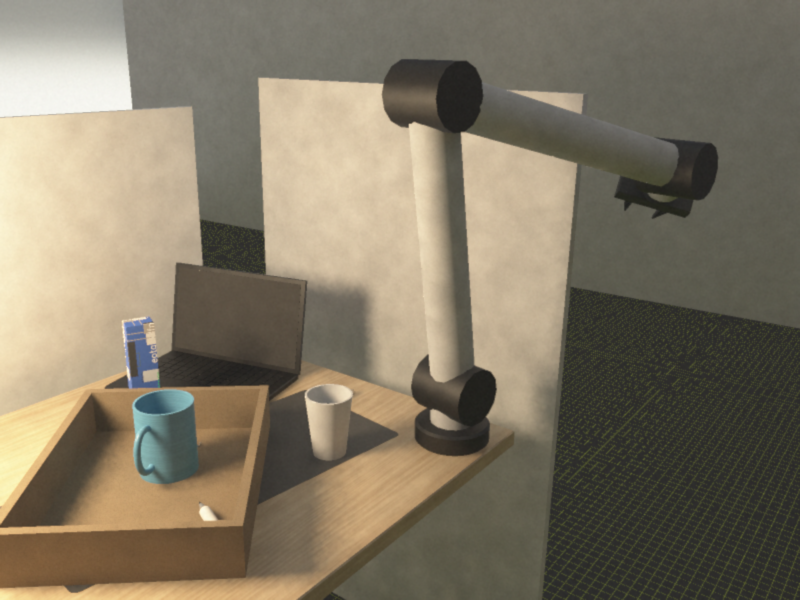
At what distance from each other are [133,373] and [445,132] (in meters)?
0.666

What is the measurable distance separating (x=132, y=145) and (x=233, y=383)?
52.4 centimetres

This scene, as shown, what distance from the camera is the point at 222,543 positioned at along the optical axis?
91.5 cm

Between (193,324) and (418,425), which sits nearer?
(418,425)

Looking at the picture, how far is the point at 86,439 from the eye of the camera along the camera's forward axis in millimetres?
1221

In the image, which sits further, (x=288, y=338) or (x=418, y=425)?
(x=288, y=338)

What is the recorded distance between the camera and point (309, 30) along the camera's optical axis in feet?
16.619

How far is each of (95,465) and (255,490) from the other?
0.954 ft

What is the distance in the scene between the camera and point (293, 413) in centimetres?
135.5

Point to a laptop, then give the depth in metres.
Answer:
(233, 330), 1.535 metres

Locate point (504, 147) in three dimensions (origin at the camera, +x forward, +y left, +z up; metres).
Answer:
(1.346, -0.185, 0.270)

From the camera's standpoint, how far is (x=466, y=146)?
1.391m

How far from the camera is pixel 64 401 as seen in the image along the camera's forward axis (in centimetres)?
138.6

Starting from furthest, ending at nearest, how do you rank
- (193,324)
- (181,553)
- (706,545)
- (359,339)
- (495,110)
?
(706,545) > (359,339) > (193,324) > (495,110) > (181,553)

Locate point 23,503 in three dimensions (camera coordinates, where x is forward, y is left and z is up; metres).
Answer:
(0.972, 0.482, -0.261)

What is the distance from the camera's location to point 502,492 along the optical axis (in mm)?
1537

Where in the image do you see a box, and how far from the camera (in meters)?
(141, 353), 1.277 meters

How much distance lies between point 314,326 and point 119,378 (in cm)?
45.7

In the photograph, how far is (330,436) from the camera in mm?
1185
